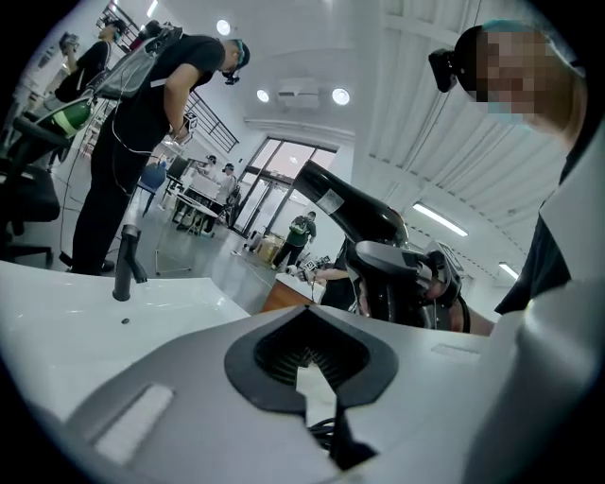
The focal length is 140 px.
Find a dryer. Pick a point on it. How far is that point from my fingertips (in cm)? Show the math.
Where the fingertips would meet: at (314, 302), depth ≈ 11.0 cm
Dryer: at (350, 213), depth ≈ 19.3 cm
Ahead = object depth - fingertip depth = 19.3 - 11.0 = 8.3 cm
Right of the fingertips ≈ 5.6 cm
Down from the fingertips ≈ -8.7 cm
Total distance = √(ahead² + right² + down²) = √(8.3² + 5.6² + (-8.7)²) = 13.3 cm
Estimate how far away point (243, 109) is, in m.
4.304
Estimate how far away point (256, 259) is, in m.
3.092
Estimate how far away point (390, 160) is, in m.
1.773
